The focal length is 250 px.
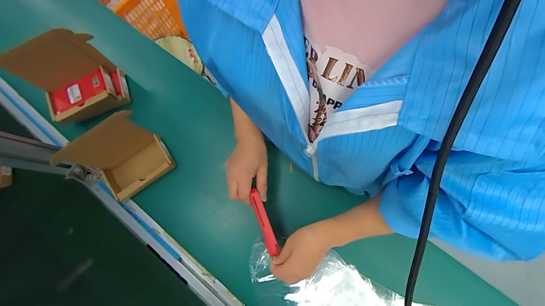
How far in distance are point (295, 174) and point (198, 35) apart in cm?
31.7

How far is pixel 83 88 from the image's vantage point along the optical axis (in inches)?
22.68

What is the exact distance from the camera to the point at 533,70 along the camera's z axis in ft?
0.379

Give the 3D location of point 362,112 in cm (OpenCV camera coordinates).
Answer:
(6.1, -2.8, 17.2)

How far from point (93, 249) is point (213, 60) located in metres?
0.547

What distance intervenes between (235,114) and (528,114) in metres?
0.380

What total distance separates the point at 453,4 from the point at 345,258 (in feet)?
1.440

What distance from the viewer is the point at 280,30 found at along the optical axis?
0.185m

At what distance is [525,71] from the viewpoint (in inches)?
4.64

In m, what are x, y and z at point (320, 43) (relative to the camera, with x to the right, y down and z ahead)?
(0.034, -0.077, 0.177)

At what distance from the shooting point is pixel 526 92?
11.9 centimetres

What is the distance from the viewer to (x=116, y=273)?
55.2cm

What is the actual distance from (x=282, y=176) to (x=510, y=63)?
399 mm

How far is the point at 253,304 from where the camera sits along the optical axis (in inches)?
18.31

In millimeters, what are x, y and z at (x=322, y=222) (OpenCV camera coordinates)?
(78, 108, 392)

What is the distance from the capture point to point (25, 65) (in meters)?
0.481

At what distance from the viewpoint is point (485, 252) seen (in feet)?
0.893

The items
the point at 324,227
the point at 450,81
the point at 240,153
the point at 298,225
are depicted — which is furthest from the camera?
the point at 298,225

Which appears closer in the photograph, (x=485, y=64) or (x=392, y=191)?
(x=485, y=64)

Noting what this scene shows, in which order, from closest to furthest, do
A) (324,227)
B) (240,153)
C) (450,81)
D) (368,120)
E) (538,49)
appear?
1. (538,49)
2. (450,81)
3. (368,120)
4. (324,227)
5. (240,153)

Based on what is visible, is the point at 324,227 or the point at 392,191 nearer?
the point at 392,191

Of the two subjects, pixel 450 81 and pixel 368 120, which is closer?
pixel 450 81

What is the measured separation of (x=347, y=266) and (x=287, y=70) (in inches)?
15.65
